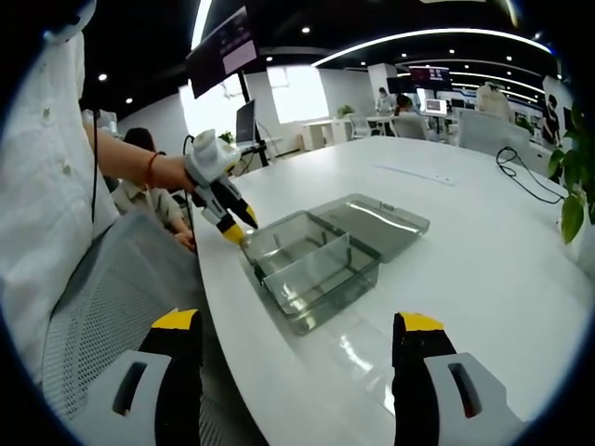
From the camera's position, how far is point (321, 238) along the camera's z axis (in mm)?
293

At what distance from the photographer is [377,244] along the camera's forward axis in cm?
23.5

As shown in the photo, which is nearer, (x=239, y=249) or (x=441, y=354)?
(x=441, y=354)

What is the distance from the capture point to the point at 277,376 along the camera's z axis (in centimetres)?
14.2

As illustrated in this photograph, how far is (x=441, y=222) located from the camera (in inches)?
10.83

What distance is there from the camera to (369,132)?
314.1 cm

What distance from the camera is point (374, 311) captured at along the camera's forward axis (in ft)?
0.602

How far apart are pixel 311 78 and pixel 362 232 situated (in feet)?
19.481

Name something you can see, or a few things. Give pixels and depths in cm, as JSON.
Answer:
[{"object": "box", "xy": [280, 273], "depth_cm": 19.7}]

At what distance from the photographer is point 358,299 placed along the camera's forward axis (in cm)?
20.2

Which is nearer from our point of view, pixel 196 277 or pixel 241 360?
pixel 241 360

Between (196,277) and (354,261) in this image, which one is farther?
(196,277)

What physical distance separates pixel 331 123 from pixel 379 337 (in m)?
4.452

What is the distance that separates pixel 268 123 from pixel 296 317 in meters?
5.201

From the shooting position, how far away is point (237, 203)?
1.165ft

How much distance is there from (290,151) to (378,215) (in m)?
5.146

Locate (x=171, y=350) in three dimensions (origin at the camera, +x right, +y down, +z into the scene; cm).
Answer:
(-7.6, 7.4, 8.3)

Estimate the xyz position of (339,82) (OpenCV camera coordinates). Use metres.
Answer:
(1.262, -4.431, 4.713)
